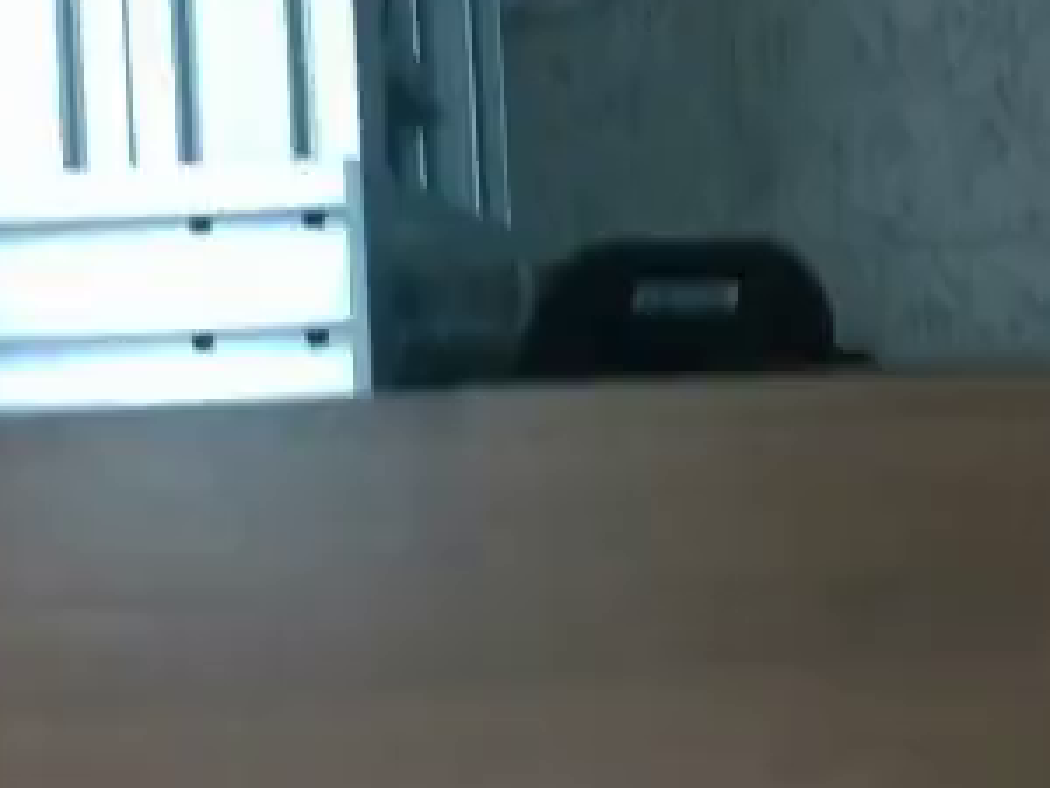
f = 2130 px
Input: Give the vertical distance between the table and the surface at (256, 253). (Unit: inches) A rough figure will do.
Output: 3
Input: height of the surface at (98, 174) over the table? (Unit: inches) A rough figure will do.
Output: 3
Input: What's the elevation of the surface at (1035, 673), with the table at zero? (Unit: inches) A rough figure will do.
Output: 0
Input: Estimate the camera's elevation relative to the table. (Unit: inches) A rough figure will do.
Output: 23
